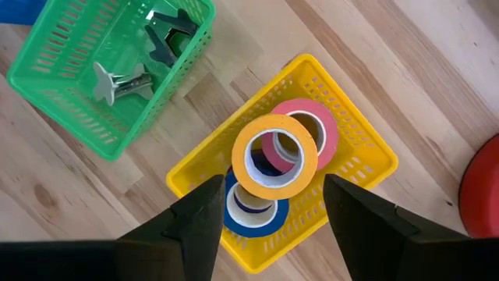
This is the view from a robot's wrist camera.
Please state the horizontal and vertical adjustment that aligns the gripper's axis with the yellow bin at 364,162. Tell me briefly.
Move the gripper 8.5 cm right and 3.9 cm down.
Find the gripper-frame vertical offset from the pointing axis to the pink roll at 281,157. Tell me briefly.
You'd move 2.7 cm down.
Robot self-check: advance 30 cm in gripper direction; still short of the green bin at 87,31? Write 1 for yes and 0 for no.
0
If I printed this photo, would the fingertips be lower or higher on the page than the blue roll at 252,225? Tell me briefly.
The fingertips are higher in the photo.
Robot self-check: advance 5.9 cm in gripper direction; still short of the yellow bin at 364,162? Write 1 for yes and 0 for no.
1
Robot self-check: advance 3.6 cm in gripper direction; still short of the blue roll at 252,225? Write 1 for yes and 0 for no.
1
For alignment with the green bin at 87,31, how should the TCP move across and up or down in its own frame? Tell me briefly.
You'd move 16.6 cm left and 6.9 cm up.
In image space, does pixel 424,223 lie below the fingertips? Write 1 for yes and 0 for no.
1.
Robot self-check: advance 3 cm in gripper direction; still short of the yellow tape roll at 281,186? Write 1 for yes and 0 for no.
1
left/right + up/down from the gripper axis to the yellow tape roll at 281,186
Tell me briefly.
The gripper should go 0.9 cm right and 3.8 cm down.
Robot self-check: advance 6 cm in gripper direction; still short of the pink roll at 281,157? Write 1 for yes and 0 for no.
1
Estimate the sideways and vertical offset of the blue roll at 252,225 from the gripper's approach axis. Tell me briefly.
It's 1.2 cm left and 8.6 cm down.
